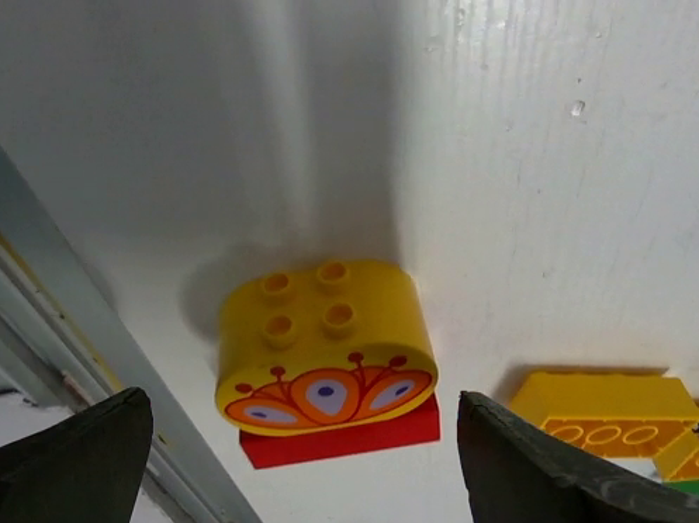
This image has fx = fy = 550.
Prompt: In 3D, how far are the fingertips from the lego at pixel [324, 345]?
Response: Looks like 1.8cm.

